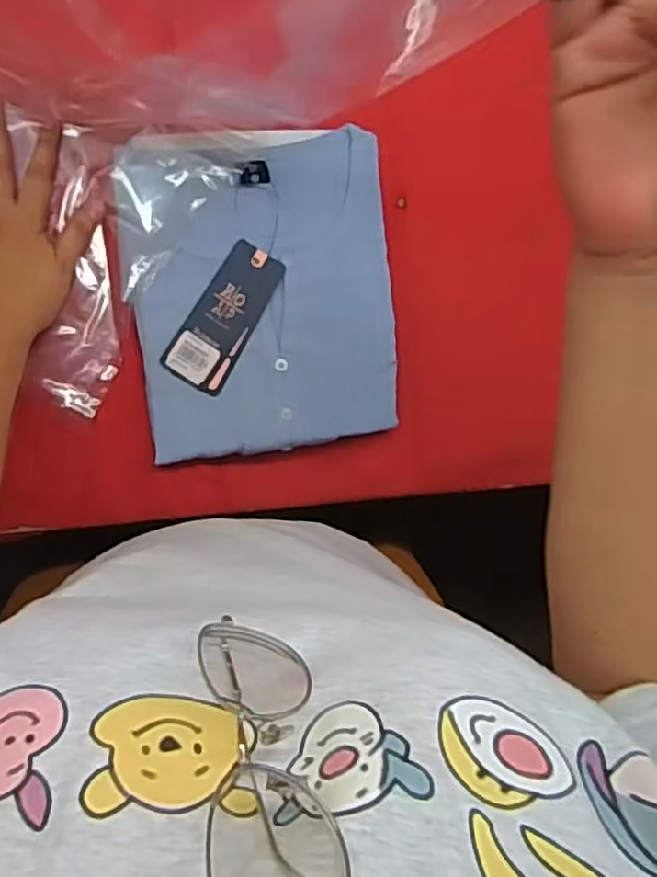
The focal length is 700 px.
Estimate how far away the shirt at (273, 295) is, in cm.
56.9
